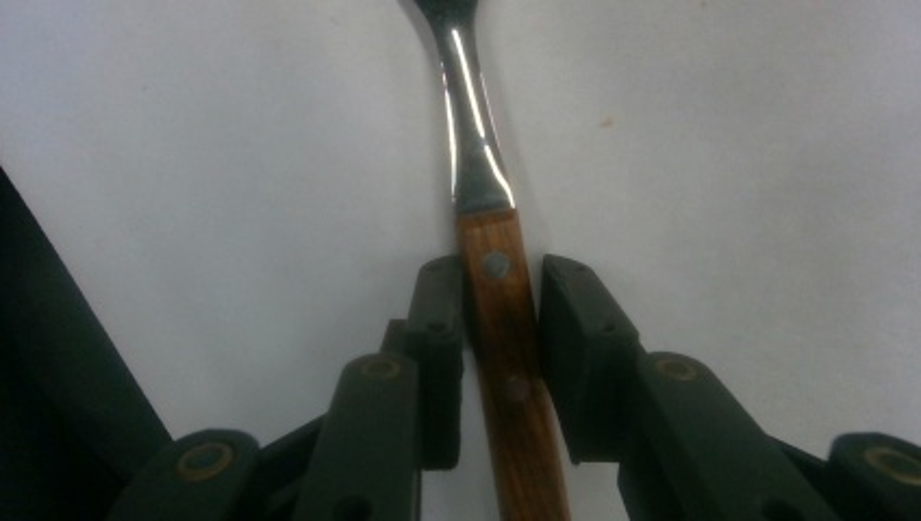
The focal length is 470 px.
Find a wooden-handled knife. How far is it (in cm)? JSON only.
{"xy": [515, 398], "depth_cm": 8.7}
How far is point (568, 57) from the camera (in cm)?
10.5
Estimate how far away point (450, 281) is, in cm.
8.4
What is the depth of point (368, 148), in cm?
10.6
